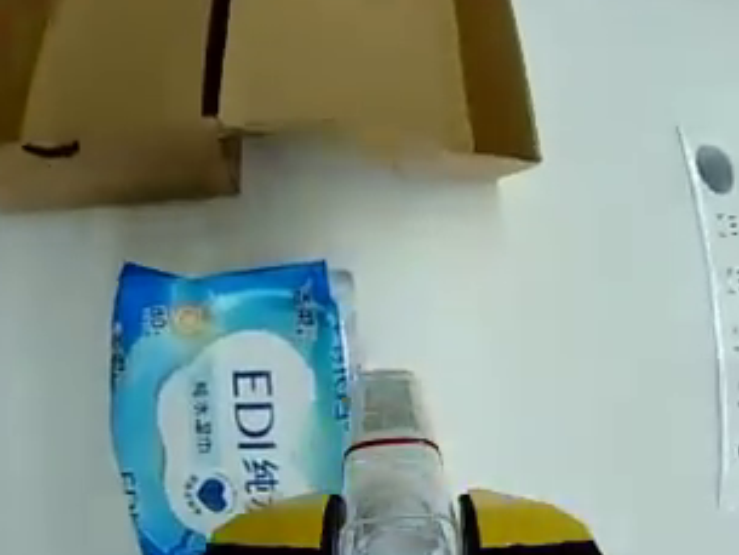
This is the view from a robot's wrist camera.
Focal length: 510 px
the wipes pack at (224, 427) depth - 21.7 cm
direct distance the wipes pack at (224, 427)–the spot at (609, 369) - 22.0 cm
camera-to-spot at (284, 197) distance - 27.7 cm
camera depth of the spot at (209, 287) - 22.4 cm
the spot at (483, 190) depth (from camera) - 29.0 cm
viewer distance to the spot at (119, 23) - 28.1 cm
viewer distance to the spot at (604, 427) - 27.5 cm
